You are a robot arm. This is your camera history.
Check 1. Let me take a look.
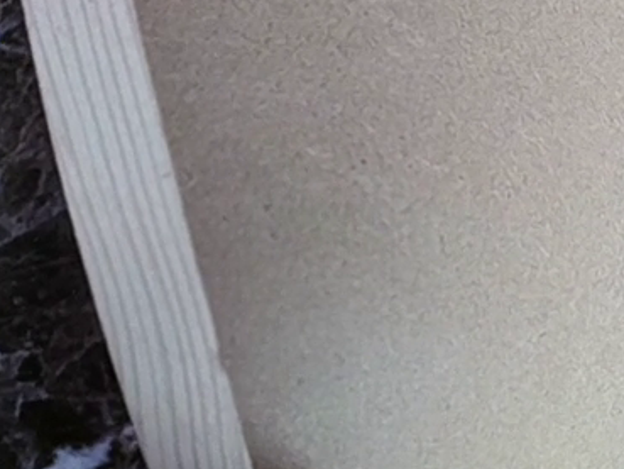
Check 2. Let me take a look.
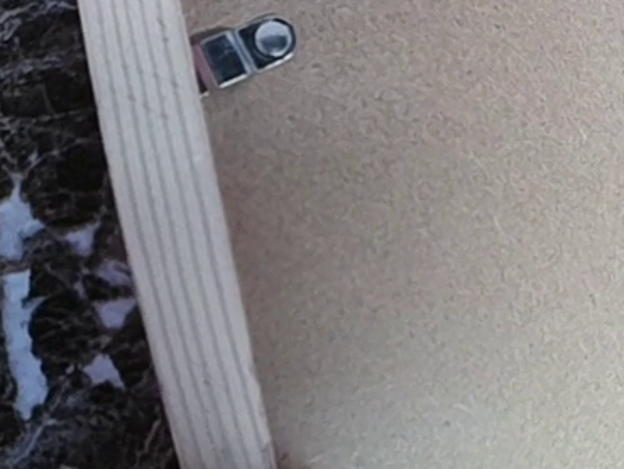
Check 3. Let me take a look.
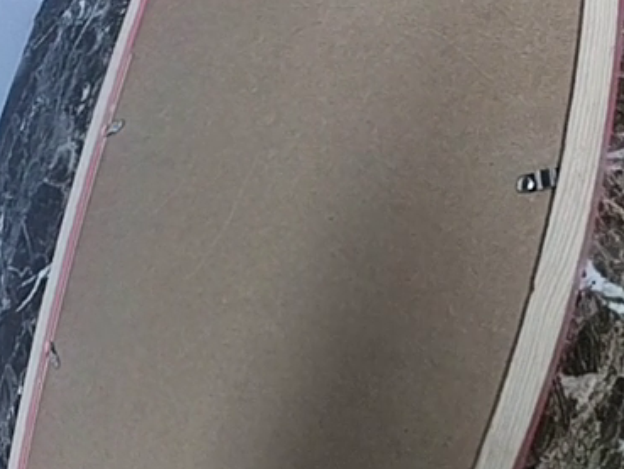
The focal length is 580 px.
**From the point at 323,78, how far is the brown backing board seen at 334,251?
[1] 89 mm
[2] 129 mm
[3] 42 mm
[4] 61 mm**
1

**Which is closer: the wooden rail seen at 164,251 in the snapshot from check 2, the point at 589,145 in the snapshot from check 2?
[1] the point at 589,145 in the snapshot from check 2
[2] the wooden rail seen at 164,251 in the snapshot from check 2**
2

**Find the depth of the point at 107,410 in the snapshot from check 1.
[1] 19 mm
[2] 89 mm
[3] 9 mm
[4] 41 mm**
2

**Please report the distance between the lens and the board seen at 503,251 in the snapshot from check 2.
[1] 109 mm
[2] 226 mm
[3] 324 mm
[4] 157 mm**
1

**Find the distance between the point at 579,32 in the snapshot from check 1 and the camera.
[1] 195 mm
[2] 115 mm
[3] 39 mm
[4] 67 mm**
2

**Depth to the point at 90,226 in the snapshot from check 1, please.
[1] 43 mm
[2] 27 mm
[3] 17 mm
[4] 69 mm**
4

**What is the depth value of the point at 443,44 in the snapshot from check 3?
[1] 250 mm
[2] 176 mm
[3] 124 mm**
1

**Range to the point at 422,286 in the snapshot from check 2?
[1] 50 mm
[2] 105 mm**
2

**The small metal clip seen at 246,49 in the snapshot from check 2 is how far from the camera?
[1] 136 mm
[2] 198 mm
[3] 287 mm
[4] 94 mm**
4

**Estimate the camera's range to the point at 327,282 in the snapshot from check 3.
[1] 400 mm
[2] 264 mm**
2

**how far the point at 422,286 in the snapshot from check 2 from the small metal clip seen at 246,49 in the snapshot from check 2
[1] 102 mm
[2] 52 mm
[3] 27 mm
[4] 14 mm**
2

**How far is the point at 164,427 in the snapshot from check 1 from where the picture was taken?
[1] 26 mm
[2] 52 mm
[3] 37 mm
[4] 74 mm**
4

